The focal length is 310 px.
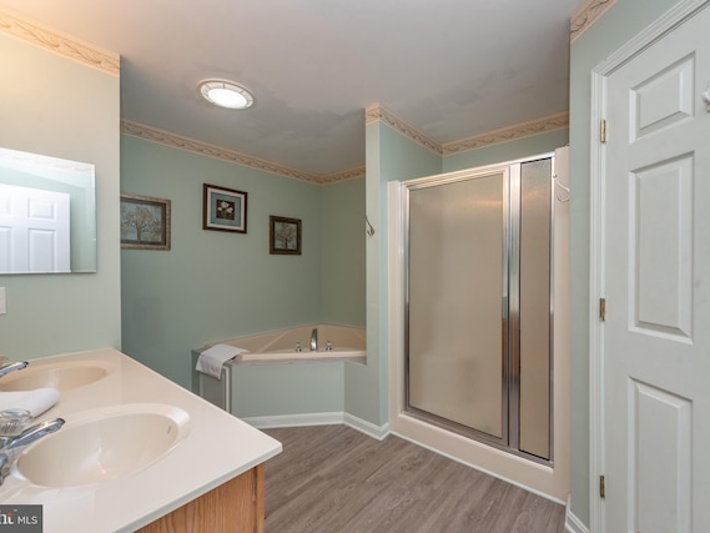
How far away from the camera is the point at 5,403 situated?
895 millimetres

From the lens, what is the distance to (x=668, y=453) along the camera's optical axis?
3.26 ft

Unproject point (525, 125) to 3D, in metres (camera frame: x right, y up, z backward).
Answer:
(1.32, 1.09, -2.41)

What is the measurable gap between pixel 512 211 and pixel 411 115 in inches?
42.1

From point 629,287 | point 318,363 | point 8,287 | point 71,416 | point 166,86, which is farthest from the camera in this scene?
point 318,363

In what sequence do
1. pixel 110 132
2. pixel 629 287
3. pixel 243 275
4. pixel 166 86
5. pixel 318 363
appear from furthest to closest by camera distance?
pixel 243 275, pixel 318 363, pixel 166 86, pixel 110 132, pixel 629 287

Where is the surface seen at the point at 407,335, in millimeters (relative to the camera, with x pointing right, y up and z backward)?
(379, -495, -2247)

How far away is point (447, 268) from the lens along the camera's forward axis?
204cm

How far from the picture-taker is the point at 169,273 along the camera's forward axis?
103 inches

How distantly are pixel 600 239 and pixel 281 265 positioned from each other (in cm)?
284

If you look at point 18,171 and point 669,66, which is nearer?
point 669,66

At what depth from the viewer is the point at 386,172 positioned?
2.24m

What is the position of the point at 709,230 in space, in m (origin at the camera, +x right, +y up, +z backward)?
(1.01, 0.10, -0.88)

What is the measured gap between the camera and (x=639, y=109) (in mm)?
1086

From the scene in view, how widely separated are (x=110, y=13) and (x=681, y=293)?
2.41m

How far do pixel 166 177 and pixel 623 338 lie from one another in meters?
3.09

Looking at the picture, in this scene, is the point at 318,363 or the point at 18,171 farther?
the point at 318,363

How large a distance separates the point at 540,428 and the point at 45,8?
3.04 m

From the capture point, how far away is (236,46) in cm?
155

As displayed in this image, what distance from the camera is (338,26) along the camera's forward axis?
4.69 feet

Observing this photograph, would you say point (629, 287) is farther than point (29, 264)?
No

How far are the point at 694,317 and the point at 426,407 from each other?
1562 millimetres

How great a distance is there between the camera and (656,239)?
1.02m
